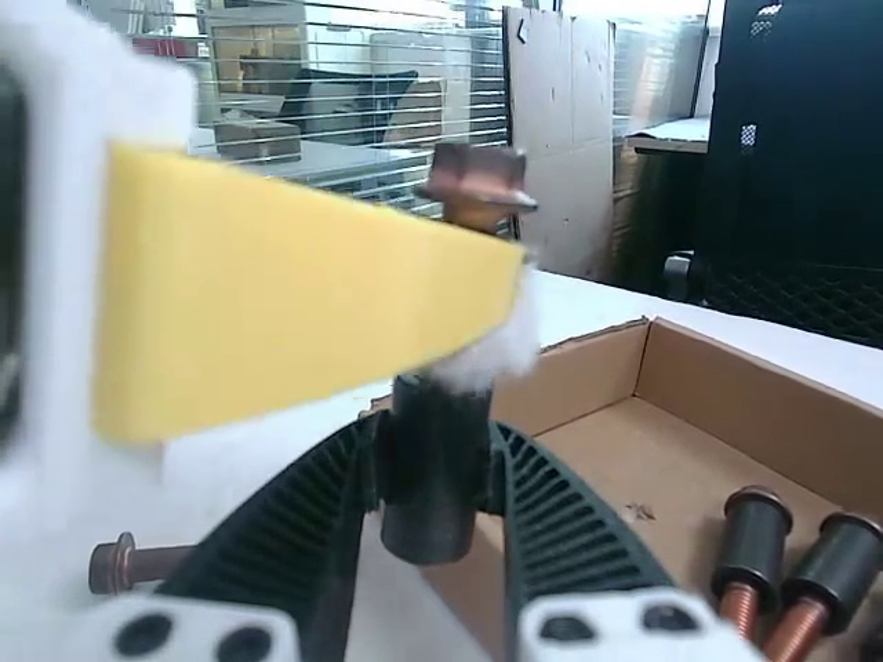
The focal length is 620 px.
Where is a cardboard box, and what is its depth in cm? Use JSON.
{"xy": [669, 419], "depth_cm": 28.8}
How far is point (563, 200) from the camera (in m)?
1.326
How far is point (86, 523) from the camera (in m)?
0.220
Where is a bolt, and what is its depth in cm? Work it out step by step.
Location: (120, 566)
Edges: (129, 532), (145, 580)
Apparent span = √((145 - 129)² + (580 - 532)²) = 51 px
Physical span ≈ 1.7 cm
Distance from the camera = focal length × physical span / apparent span = 620 × 1.7 / 51 = 20.7 cm
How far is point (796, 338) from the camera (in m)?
0.385
